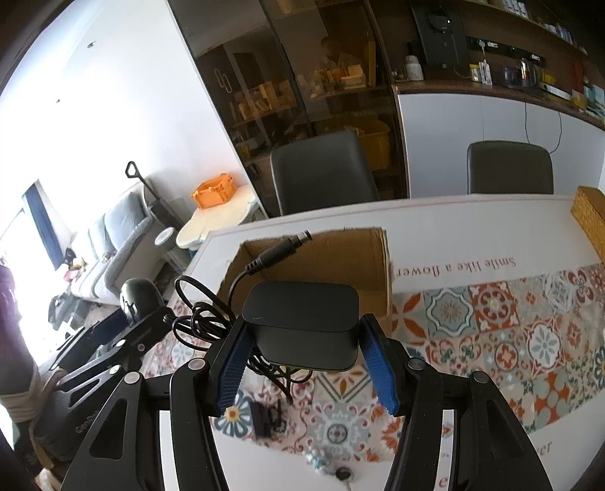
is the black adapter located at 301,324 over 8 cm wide no
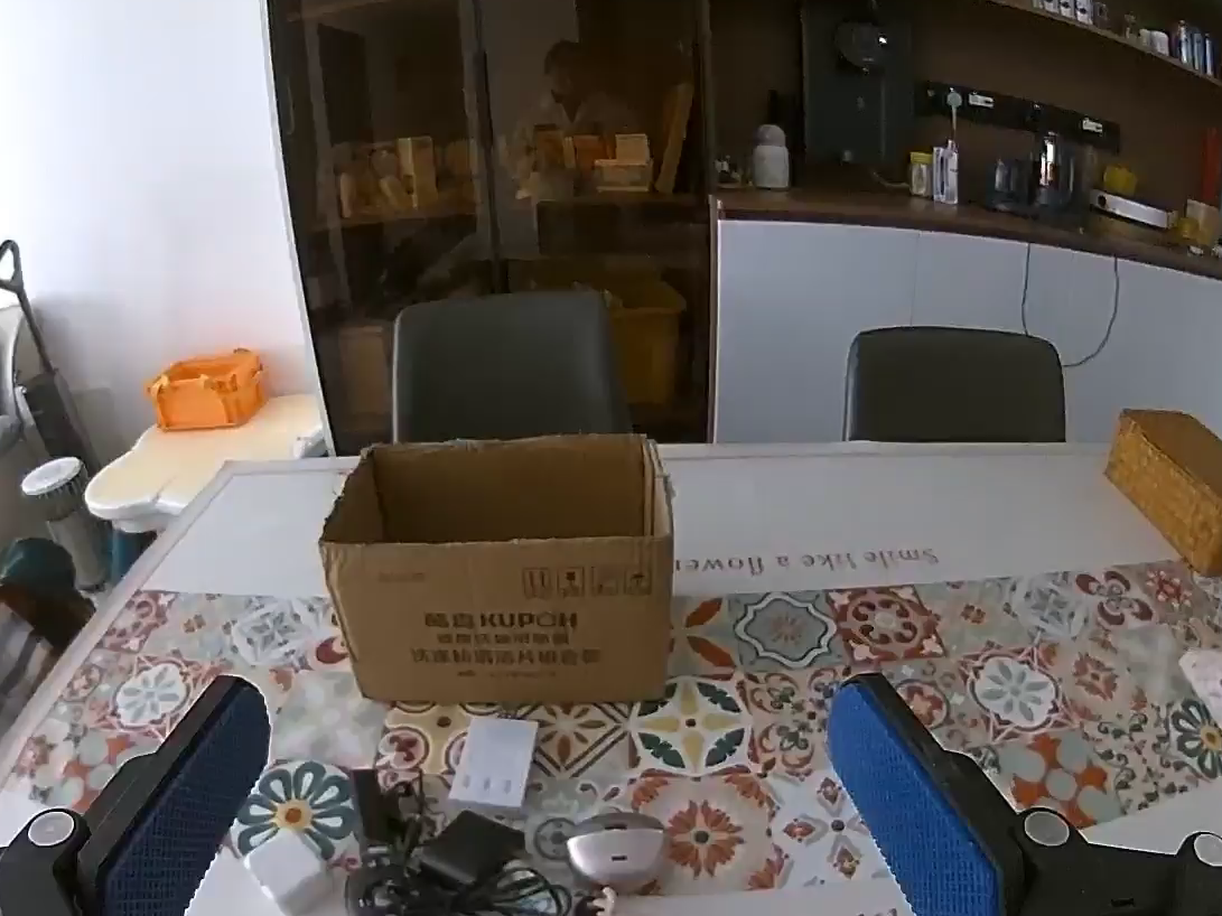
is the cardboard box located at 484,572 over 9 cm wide yes
